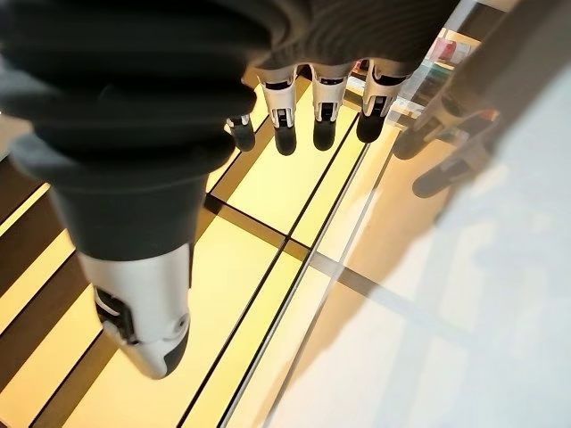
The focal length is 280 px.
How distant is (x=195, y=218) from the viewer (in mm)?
66

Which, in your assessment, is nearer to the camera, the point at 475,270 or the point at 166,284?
the point at 166,284

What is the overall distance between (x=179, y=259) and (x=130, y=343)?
26mm

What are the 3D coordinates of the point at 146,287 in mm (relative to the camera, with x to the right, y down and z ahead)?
(-29, 14, 66)

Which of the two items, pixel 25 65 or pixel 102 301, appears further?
pixel 102 301

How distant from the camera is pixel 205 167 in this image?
0.057m

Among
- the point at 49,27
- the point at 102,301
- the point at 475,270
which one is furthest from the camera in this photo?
the point at 475,270

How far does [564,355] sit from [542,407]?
16 mm

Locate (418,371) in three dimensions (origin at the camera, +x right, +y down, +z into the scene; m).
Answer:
(0.055, 0.054, 0.106)

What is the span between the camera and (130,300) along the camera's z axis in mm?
67

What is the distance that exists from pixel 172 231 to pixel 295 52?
56mm

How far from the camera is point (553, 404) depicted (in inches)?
2.65

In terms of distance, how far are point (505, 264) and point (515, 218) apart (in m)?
0.021

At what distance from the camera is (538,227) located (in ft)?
0.342

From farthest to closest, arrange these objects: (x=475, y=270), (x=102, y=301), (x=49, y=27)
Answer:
(x=475, y=270) > (x=102, y=301) > (x=49, y=27)

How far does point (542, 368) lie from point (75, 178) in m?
0.120

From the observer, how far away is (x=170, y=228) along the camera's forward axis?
6.2cm

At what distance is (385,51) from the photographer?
0.254 feet

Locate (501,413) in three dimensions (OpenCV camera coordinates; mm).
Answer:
(62, 50, 75)

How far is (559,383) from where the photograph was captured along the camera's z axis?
7.0cm

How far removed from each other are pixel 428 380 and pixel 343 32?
0.113m

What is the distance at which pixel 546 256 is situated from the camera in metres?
0.096

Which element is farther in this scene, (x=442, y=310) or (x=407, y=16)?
(x=442, y=310)
